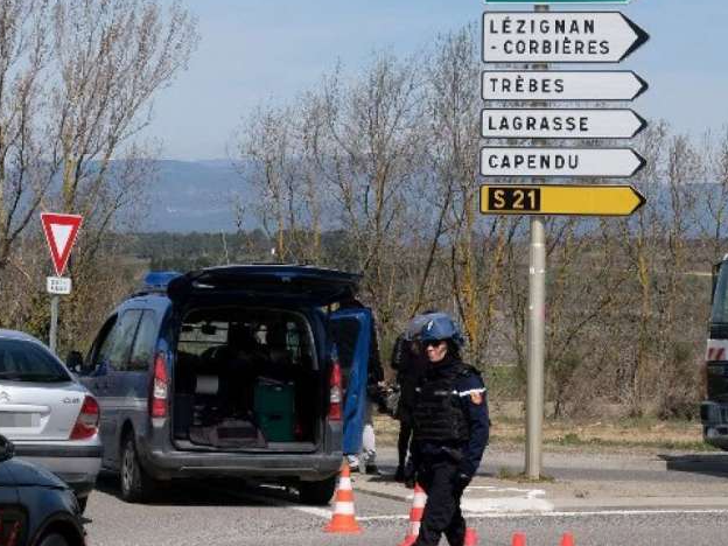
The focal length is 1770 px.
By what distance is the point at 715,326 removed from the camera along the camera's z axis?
20787mm

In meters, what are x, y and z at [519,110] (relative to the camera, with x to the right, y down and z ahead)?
(1.59, -1.66, 18.10)

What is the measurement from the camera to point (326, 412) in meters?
15.7

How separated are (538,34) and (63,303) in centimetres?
1914

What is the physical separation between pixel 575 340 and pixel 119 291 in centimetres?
1053

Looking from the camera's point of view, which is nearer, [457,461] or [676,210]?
[457,461]

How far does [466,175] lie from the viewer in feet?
131

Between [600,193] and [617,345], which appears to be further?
[617,345]

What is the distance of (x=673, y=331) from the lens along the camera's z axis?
4076 centimetres

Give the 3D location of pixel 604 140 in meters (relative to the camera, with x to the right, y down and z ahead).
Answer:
(2.47, -1.36, 18.12)

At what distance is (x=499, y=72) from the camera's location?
18064 millimetres

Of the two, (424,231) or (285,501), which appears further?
(424,231)

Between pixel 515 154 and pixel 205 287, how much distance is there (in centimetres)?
406

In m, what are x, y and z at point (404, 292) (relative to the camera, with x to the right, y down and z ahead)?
(0.92, 0.44, 40.49)

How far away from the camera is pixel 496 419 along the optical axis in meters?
34.3

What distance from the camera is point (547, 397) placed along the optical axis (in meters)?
38.0

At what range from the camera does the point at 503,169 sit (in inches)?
713

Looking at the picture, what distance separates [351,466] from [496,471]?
203 cm

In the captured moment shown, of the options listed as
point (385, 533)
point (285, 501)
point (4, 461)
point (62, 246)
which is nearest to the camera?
point (4, 461)

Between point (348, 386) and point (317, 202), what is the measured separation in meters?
23.9

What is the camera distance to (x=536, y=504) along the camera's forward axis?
1630 cm

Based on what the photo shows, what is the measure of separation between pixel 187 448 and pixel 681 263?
2920 cm

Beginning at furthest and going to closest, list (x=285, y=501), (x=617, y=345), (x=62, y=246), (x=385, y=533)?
1. (x=617, y=345)
2. (x=62, y=246)
3. (x=285, y=501)
4. (x=385, y=533)
